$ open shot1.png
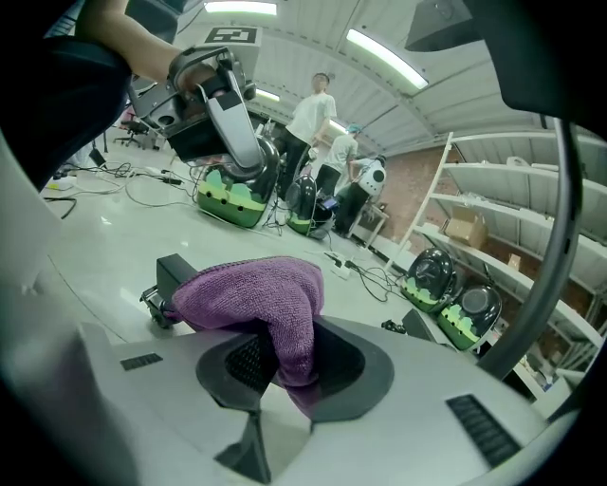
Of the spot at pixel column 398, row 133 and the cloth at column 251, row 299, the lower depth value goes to the cloth at column 251, row 299.
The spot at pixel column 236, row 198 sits 510 millimeters from the camera.
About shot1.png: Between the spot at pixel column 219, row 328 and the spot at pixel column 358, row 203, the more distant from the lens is the spot at pixel column 358, row 203.
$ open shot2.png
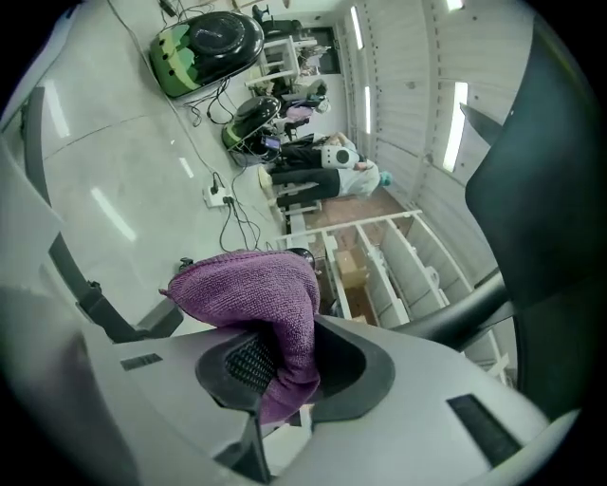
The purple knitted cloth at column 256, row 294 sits 62 millimeters from the camera.
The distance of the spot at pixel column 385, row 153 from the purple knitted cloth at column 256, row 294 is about 4678 millimeters.
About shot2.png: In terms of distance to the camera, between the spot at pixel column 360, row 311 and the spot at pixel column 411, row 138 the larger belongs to the spot at pixel column 411, row 138.
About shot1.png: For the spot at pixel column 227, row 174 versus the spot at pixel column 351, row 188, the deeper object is the spot at pixel column 351, row 188.
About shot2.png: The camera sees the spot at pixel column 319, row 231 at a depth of 1676 millimeters.
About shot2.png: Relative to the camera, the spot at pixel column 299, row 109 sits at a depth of 1856 millimeters.
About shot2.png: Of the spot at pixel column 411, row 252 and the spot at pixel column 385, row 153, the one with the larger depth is the spot at pixel column 385, row 153.
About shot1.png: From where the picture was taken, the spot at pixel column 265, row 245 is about 574 millimeters away.
